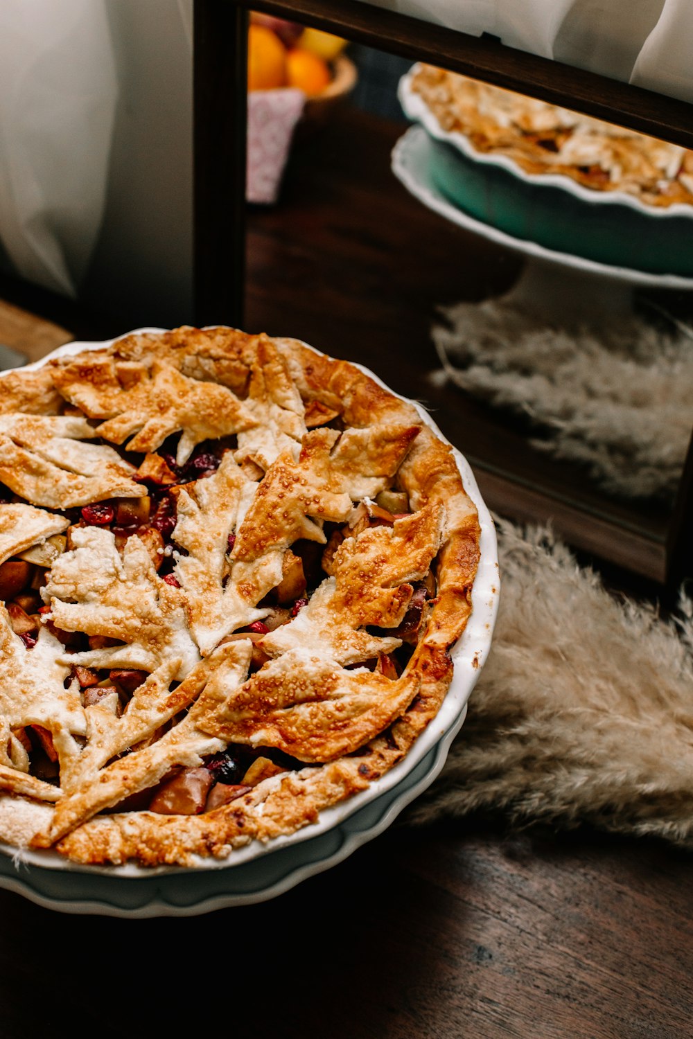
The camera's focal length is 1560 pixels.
the leaf-shaped pastry cutout located at 309,708 physical width: 5.4 centimeters
the leaf-shaped pastry cutout located at 309,708 measured length: 10.5 centimeters
